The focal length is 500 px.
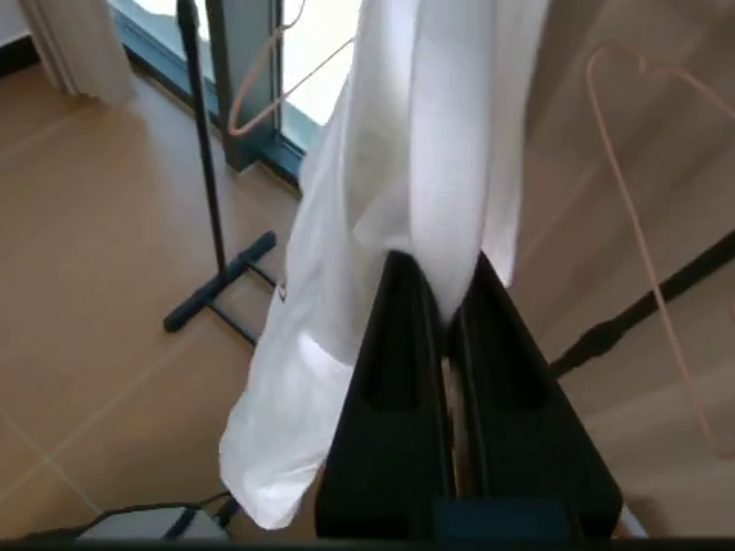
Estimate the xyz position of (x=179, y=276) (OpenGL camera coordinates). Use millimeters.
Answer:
(-539, -3, -1474)

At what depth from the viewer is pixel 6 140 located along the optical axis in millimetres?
1611

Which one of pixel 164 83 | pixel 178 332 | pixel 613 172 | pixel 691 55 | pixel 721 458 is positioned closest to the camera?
pixel 691 55

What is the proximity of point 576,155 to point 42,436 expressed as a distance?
4.348ft

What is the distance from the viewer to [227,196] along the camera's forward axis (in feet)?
5.349

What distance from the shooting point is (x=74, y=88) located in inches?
65.41

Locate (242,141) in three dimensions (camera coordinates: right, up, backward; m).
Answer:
(-0.386, 0.418, -1.578)

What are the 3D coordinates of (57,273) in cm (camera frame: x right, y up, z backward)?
(-85.9, 0.6, -142.5)

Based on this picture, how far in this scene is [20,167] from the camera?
156.9 cm

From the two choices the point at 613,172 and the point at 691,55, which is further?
the point at 613,172

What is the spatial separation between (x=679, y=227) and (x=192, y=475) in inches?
46.12

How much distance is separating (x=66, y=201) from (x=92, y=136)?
0.261m

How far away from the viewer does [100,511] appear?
1.163 metres

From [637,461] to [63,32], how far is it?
6.254ft

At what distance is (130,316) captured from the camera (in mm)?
1399

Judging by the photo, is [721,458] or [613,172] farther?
[721,458]

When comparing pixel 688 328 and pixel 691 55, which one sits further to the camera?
pixel 688 328

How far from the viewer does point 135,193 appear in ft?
5.205

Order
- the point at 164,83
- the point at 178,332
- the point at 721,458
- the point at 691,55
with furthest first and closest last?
the point at 164,83 → the point at 178,332 → the point at 721,458 → the point at 691,55

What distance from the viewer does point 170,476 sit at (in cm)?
122.6

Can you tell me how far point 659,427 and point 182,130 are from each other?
1.650 m

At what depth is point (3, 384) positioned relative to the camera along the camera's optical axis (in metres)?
1.268

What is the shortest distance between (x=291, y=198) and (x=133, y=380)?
719 mm
